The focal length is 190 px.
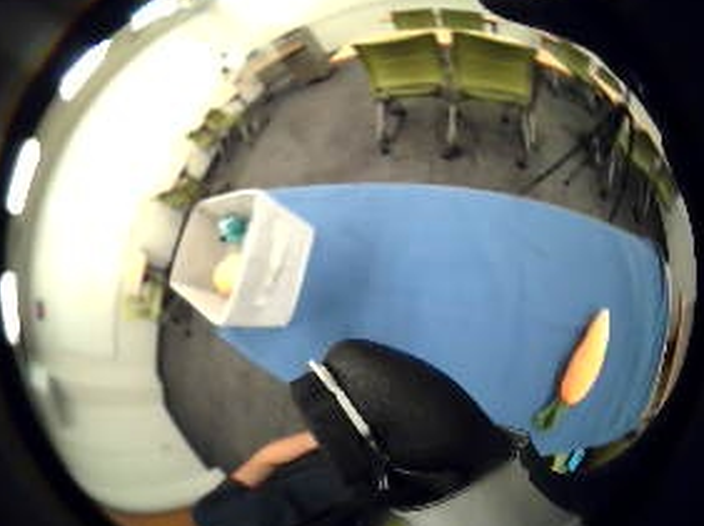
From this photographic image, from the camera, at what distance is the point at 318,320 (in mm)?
377

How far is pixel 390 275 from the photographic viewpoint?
1.151 feet

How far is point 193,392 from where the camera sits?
141.2 centimetres

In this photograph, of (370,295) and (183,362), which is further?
(183,362)

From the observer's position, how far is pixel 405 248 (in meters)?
0.35

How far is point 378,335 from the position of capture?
1.095 feet

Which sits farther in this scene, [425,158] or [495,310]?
[425,158]

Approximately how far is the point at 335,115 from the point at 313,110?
44.3cm

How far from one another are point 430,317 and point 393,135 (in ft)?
4.95

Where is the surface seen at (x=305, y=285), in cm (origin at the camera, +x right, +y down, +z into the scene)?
(-9.7, 4.9, 40.5)

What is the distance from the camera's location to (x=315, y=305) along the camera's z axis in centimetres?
38.7

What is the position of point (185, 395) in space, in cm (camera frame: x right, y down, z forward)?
(-182.5, 160.1, 145.1)

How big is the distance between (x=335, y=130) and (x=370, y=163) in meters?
0.63

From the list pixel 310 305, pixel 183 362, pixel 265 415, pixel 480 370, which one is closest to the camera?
pixel 480 370

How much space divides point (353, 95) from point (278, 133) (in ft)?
3.32

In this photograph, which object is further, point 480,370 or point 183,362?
point 183,362

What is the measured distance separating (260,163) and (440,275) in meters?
2.30

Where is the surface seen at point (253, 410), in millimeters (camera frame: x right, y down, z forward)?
(-708, 1160, 1150)

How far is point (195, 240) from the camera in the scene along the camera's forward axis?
14.67 inches

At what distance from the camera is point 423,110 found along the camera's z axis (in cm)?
130.5

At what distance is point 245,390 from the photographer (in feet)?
3.99

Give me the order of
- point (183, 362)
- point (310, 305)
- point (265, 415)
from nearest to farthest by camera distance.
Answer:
point (310, 305) < point (265, 415) < point (183, 362)

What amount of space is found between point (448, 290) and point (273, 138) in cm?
255.1
